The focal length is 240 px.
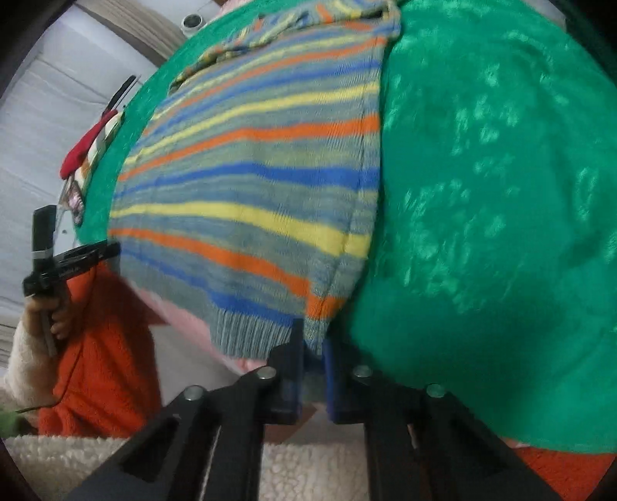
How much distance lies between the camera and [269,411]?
66mm

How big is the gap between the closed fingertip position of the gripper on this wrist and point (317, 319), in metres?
0.03

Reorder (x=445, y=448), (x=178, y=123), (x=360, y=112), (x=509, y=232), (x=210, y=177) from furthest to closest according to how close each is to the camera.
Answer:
(x=178, y=123), (x=210, y=177), (x=360, y=112), (x=509, y=232), (x=445, y=448)

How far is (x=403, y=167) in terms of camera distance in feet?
0.30

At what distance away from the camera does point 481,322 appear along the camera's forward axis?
73mm

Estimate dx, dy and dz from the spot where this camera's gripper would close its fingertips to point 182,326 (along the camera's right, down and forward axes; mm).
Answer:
(-104, 13, 37)

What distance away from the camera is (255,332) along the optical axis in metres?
0.12

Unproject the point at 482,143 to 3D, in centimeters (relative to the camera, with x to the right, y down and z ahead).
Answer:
(7.9, -5.6, 7.8)

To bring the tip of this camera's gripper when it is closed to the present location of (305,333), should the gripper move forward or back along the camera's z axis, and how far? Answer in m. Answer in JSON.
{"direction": "back", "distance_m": 0.026}

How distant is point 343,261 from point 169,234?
0.14 m

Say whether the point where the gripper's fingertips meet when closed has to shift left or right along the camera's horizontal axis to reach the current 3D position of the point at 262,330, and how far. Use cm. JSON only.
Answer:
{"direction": "left", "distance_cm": 2.6}

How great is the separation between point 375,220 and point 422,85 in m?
0.09

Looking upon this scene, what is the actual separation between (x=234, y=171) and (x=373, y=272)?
100 millimetres

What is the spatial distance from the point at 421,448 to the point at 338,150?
0.12 m

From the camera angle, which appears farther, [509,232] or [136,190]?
[136,190]

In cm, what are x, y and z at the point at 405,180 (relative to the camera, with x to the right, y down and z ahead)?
(4.0, -3.6, 9.2)

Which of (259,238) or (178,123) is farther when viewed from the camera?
(178,123)

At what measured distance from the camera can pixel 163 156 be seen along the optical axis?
19.1cm

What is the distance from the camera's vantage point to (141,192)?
20.1 centimetres

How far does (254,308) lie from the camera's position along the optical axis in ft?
0.39

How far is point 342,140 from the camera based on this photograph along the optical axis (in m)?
0.10

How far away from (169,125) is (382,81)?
0.800 feet

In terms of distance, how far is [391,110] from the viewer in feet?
0.32

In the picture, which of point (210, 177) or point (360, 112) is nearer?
point (360, 112)

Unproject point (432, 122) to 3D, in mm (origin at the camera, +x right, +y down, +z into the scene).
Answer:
(59, -70, 90)

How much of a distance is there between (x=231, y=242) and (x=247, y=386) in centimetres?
7.9

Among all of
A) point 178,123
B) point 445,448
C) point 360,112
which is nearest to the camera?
point 445,448
